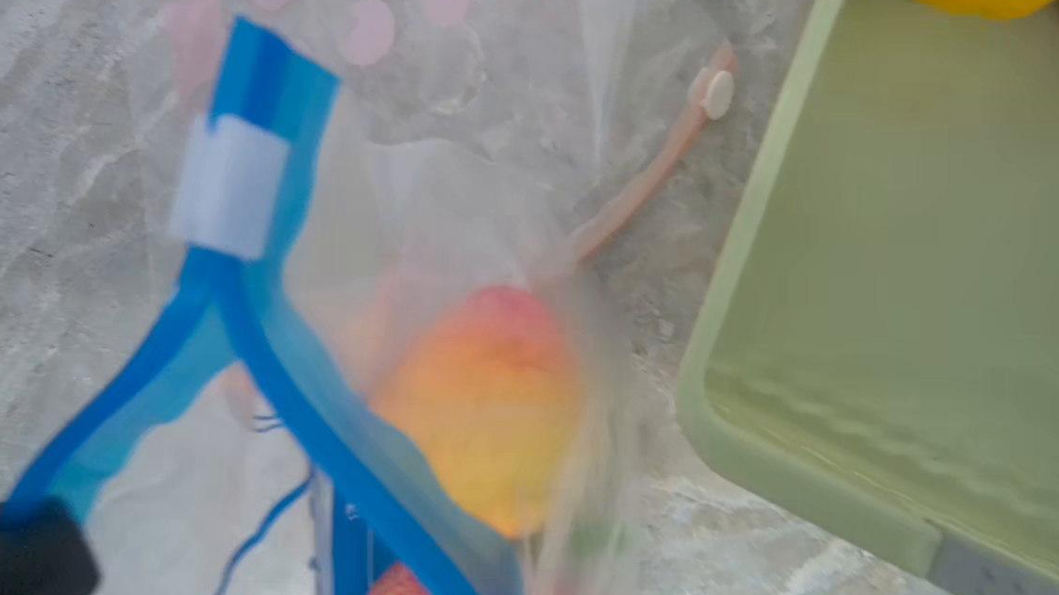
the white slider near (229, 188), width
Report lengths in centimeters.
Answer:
approx. 1.2 cm
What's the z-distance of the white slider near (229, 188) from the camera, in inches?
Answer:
approx. 3.3 in
